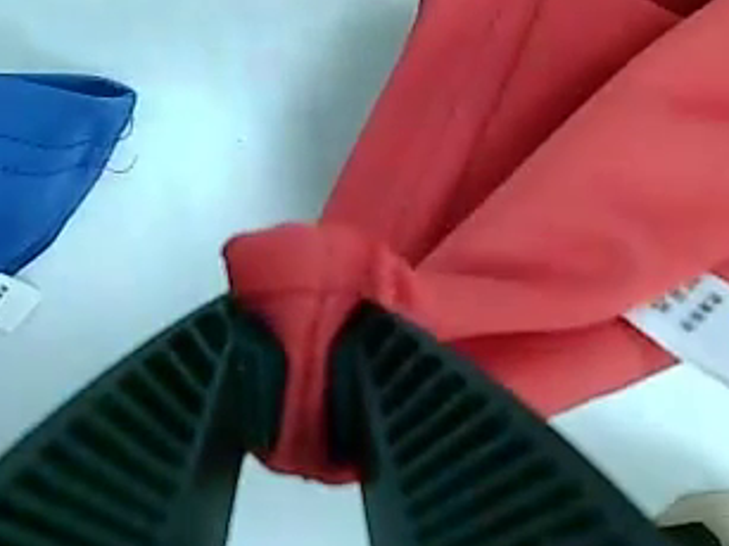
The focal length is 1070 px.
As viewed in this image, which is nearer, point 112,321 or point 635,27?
point 635,27

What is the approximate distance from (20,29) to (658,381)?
0.166 m

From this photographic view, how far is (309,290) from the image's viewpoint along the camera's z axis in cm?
13.0

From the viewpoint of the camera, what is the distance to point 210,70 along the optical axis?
0.229m

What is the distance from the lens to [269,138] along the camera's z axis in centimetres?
23.5

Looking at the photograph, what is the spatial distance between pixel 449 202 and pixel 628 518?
0.364 feet

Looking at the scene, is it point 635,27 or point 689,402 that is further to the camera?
point 689,402

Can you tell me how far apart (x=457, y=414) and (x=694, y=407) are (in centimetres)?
16.8

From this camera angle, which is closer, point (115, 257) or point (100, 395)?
point (100, 395)

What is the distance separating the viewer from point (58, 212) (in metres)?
0.233

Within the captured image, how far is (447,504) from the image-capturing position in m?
0.097

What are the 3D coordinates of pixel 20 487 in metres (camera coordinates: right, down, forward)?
(-0.030, 0.019, 0.096)

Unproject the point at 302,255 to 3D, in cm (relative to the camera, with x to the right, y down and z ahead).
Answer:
(-0.8, -0.2, 13.1)

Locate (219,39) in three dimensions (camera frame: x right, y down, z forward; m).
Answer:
(-0.031, -0.050, 0.225)

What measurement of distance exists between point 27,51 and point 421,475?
164 millimetres

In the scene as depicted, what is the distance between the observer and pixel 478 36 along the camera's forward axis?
0.624 ft

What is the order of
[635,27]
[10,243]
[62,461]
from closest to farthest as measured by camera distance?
[62,461] → [635,27] → [10,243]

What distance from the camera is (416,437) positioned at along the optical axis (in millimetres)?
104

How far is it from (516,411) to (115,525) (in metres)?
0.039

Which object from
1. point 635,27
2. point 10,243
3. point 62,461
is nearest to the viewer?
point 62,461

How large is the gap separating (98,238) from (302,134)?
0.178ft

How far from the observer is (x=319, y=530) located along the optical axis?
28.0 cm

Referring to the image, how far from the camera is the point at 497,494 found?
3.80 inches
